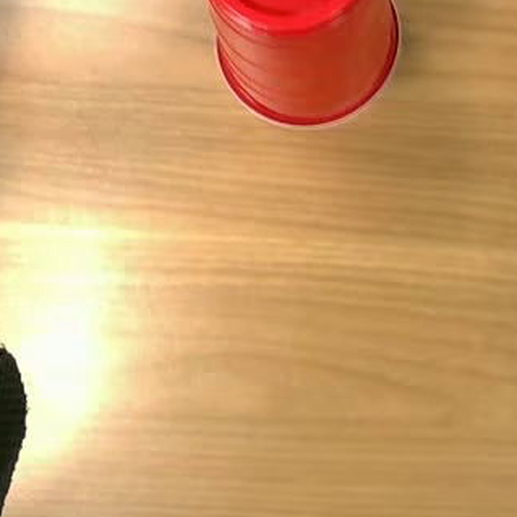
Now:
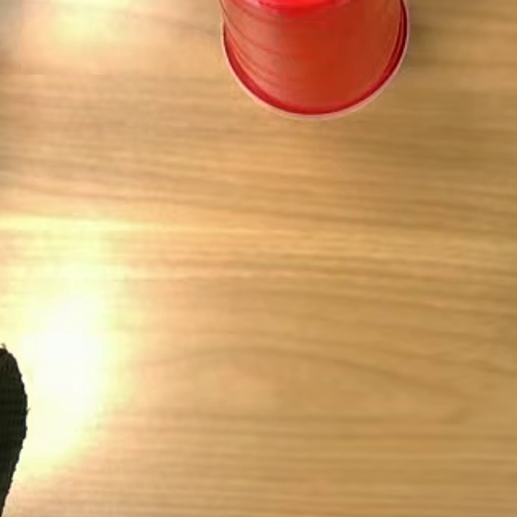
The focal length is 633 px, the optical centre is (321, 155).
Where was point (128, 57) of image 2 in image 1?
[123, 66]
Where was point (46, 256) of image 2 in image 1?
[42, 263]
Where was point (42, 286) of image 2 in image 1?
[39, 292]
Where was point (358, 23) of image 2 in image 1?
[349, 42]
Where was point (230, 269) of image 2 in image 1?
[224, 277]
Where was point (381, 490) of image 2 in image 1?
[371, 491]
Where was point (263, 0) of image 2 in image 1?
[254, 24]
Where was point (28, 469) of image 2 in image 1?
[27, 469]
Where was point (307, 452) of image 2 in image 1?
[298, 455]
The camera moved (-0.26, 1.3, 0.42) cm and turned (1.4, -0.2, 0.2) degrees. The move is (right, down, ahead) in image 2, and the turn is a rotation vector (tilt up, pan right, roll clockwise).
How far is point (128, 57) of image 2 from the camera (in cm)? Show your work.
Match in image 1: (123, 66)
Lens distortion: small
With the camera's turn undone = (123, 66) rotated by (-1.4, 0.2, -0.2) degrees = (126, 82)
Parallax in y = 82 - 57 = 25 px
Pixels from centre = 82 - 155 = -73 px
Depth = (focal length × move down - pixels from centre × move ahead) / parallax = (633 × 1.3 - (-73) × 0.42) / 25 = (822.9 - (-30.66)) / 25 = 853.56 / 25 = 34.1 cm
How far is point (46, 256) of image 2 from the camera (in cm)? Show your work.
Match in image 1: (42, 263)
Lens distortion: small
With the camera's turn undone = (42, 263) rotated by (-1.4, 0.2, -0.2) degrees = (44, 280)
Parallax in y = 280 - 256 = 24 px
Pixels from centre = 280 - 155 = 125 px
Depth = (focal length × move down - pixels from centre × move ahead) / parallax = (633 × 1.3 - 125 × 0.42) / 24 = (822.9 - 52.5) / 24 = 770.4 / 24 = 32.1 cm
